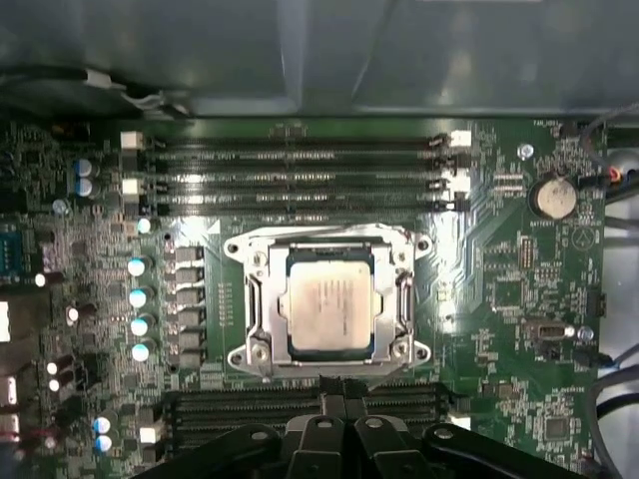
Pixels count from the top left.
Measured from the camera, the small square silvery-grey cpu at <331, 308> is 19.4 cm away.
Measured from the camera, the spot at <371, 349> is 19.9 cm away.
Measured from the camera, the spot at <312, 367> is 20.2 cm away.
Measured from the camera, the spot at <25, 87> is 14.5 cm away.
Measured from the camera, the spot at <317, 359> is 19.9 cm away.
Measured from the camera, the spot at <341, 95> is 16.7 cm away.
